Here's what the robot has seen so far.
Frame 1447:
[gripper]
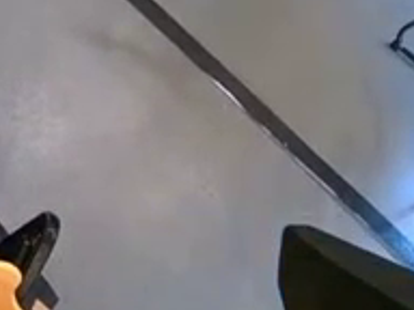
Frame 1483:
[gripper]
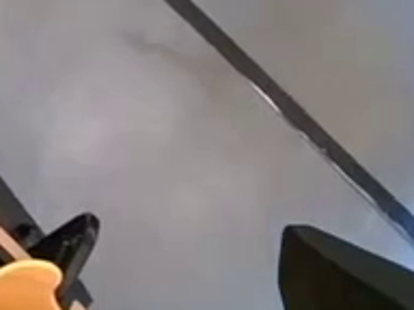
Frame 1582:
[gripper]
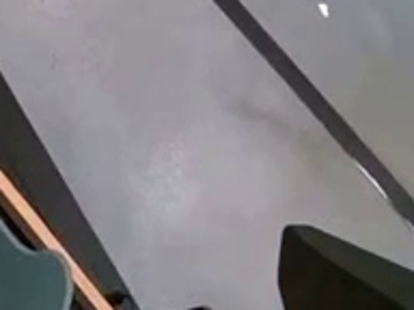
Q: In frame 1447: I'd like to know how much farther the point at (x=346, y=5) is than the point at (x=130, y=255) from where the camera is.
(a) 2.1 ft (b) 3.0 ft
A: b
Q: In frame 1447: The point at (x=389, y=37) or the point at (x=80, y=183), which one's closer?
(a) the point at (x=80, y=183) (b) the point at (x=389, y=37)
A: a
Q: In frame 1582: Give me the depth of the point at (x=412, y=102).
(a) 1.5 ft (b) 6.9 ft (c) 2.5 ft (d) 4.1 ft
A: b
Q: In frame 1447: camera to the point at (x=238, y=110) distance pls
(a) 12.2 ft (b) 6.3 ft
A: b
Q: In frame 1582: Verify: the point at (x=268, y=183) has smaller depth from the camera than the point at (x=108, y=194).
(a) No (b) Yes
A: a
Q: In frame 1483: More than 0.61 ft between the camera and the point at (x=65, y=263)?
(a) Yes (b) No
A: a
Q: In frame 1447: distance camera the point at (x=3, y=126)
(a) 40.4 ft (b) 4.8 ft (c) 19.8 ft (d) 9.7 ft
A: b
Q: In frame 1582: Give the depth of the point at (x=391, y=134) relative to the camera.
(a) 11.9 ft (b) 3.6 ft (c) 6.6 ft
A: c
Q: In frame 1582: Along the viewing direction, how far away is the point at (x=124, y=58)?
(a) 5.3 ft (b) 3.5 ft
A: a
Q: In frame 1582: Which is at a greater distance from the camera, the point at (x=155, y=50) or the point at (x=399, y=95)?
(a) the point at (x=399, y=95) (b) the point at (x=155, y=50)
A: a
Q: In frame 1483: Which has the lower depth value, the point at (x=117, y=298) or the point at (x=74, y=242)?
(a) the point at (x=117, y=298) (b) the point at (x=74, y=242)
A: b
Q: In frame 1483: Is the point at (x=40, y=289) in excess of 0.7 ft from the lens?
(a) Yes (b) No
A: a
